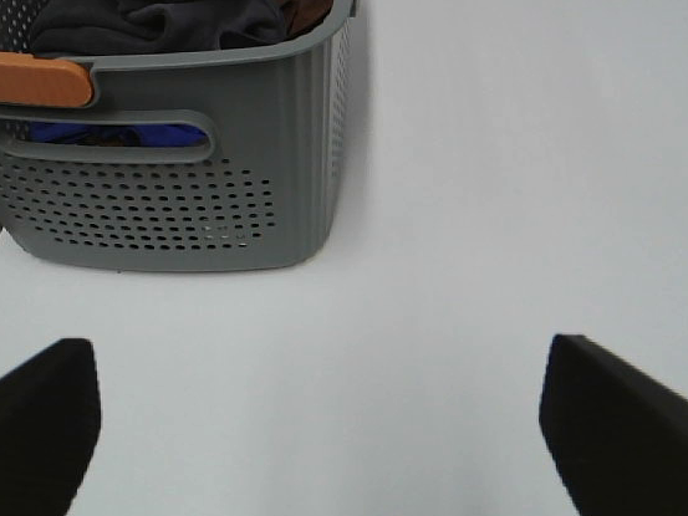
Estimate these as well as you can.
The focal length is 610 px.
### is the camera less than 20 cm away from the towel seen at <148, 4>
no

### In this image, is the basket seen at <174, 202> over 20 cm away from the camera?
yes

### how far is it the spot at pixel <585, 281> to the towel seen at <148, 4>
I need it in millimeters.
roughly 361 mm

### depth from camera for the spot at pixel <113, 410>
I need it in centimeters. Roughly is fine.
38 cm, roughly.

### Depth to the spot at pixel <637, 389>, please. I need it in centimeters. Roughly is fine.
Approximately 10 cm.

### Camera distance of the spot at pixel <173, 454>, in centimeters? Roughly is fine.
It's about 36 cm away.

